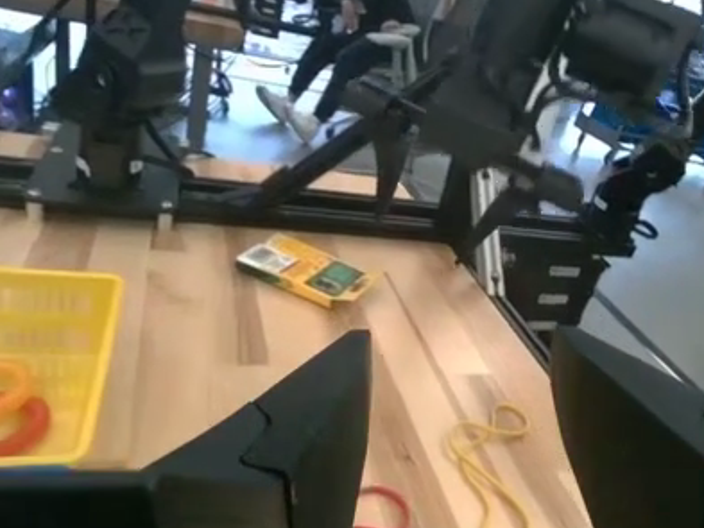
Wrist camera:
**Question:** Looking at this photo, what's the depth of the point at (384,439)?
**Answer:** 383 millimetres

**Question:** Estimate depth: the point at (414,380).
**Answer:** 442 millimetres

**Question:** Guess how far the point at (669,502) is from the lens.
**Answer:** 64 millimetres

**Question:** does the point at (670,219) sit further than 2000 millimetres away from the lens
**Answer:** yes

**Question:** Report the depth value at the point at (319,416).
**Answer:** 71 millimetres

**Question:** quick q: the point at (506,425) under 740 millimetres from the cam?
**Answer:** yes

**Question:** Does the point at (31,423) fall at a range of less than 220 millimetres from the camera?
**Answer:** no

